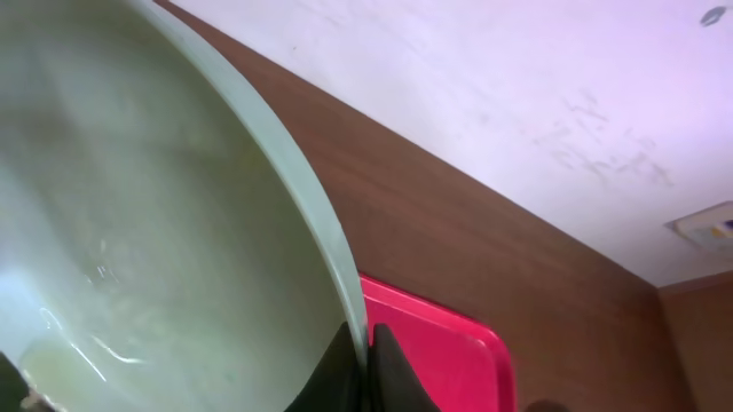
How far from the camera would you say the pale mint plate at pixel <150, 230> is? Measure in millimetres. Write numbers in words.
Answer: one hundred twenty-two millimetres
Could you tell me how far apart the pale mint plate at pixel <150, 230> and the spot at <42, 171> really are? Measure in millimetres. Write numbers in words.
Answer: forty-three millimetres
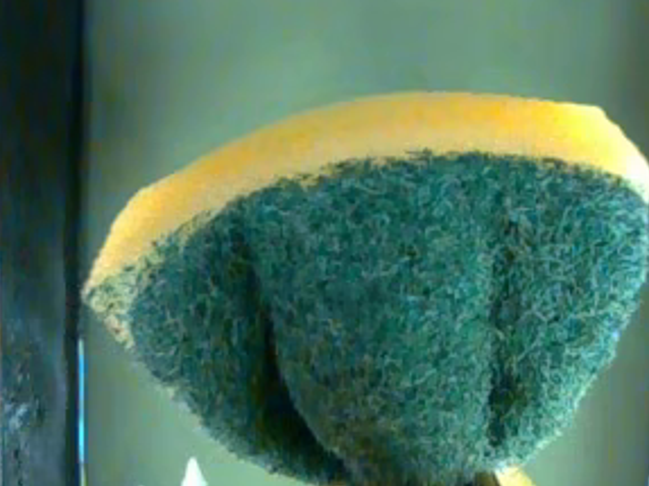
How far from the camera would you say the spot at <405, 55> is? Measure in millimetres. Write numbers in words.
Answer: two hundred eight millimetres
Could you tell me how far apart the spot at <428, 428> and the dark green tray at pixel <32, 220> really are? Measure in millimetres. Write numbers in words.
Answer: one hundred fifty millimetres
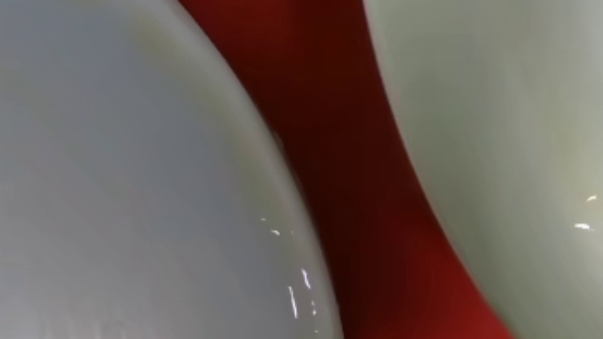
How far from the camera would you say the spot at <188, 70> is? Measure in millimetres. Write numbers in words.
Answer: one hundred two millimetres
Could you tell me how far apart the spot at <119, 322> and the tray at pixel <398, 287> really are? Measure in millimetres. Write numbers in words.
Answer: sixty-one millimetres
